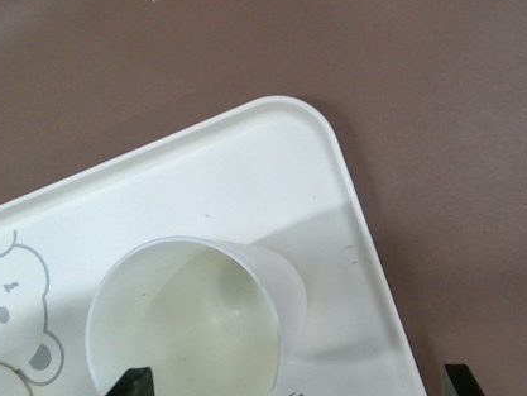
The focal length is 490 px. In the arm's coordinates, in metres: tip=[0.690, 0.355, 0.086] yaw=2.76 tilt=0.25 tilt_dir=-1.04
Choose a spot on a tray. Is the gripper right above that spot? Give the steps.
Tray: pixel (255, 173)
Where the gripper would land: (342, 319)
Gap right in the picture ≈ -0.045 m
Gap up in the picture ≈ 0.076 m
Picture right, in the arm's axes = (cos(yaw), sin(yaw)) = (cos(2.76), sin(2.76)) = (-0.928, 0.372)
Picture up, in the arm's axes = (-sin(yaw), cos(yaw)) = (-0.372, -0.928)
Move = gap right × picture right + gap up × picture up = -0.045 × (-0.928, 0.372) + 0.076 × (-0.372, -0.928) = (0.013, -0.087) m
Target = tip + move = (0.690, 0.355) + (0.013, -0.087) = (0.703, 0.268) m
Length of the move = √(0.013² + (-0.087)²) = 0.088 m
Lined up (within 0.02 m)? 0.088 ≥ 0.02, so no
